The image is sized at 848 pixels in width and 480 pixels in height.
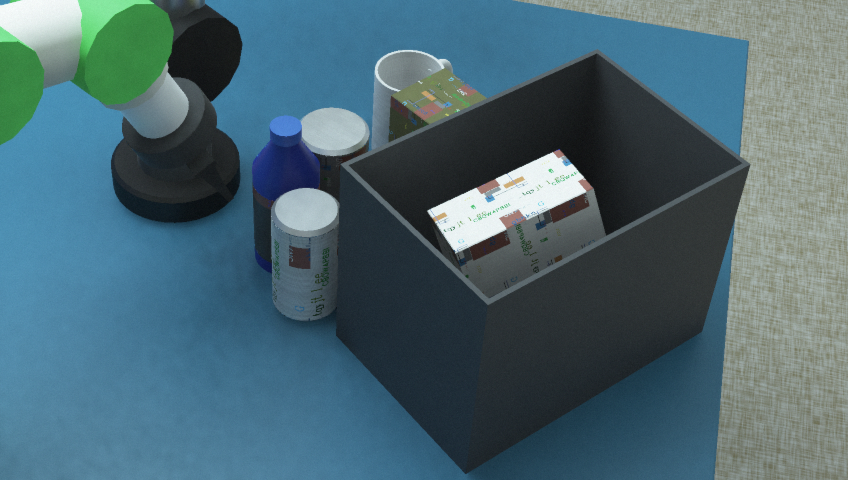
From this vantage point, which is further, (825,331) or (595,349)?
(825,331)

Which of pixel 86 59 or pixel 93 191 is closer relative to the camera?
pixel 86 59

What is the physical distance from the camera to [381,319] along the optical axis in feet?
4.220

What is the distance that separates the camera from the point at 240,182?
1531 millimetres

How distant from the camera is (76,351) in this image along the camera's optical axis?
134.9 centimetres

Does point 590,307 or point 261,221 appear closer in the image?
point 590,307

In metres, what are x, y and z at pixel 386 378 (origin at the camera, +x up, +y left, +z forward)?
(-0.128, 0.035, 1.328)

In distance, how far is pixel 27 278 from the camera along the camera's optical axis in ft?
4.633

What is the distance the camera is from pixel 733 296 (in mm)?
2494

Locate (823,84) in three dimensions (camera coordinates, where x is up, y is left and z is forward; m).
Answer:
(0.320, -0.821, 2.946)

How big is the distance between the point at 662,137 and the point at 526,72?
1.277 ft

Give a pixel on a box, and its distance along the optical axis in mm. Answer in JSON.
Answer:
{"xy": [518, 223], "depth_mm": 1209}

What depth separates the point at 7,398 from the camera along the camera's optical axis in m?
1.304

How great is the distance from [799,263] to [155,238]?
1451 millimetres

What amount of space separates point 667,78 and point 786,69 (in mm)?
1361

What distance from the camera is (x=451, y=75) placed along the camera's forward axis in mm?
1387

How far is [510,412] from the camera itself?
125.7 cm

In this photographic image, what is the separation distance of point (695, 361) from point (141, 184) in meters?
0.584
